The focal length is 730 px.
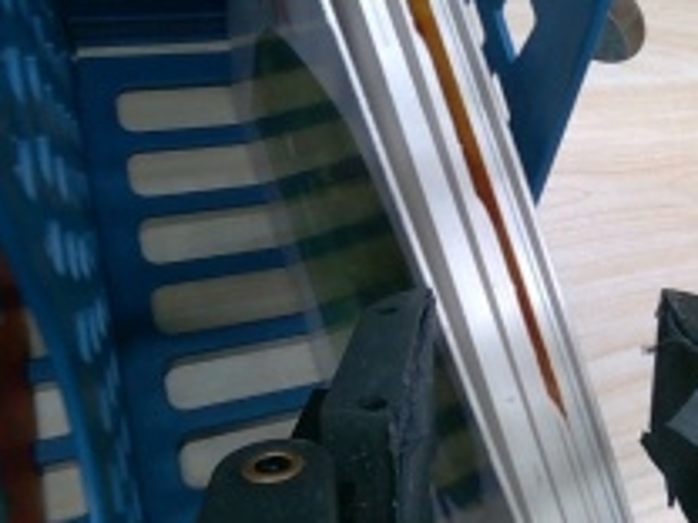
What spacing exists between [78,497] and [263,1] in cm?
14.5

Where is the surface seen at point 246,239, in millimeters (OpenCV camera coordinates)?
(-32, -7, 253)

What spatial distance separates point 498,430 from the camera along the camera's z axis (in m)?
0.09

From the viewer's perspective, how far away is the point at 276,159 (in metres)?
0.22

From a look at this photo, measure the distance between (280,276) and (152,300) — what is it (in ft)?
0.13

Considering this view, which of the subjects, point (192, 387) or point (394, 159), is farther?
point (192, 387)

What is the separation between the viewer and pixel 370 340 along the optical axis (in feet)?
0.29

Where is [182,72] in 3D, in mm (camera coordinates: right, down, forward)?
(-55, -65, 272)

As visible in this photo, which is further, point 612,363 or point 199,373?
point 612,363

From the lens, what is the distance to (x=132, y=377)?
229 millimetres

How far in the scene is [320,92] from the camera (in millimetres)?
140

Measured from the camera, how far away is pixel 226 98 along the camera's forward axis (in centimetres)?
27.2

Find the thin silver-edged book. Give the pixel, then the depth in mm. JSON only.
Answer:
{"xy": [515, 333], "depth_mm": 92}

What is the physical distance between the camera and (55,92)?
19.5 cm

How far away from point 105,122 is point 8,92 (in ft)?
0.45

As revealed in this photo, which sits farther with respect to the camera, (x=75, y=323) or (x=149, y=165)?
(x=149, y=165)

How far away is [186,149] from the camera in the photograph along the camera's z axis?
26.2 centimetres
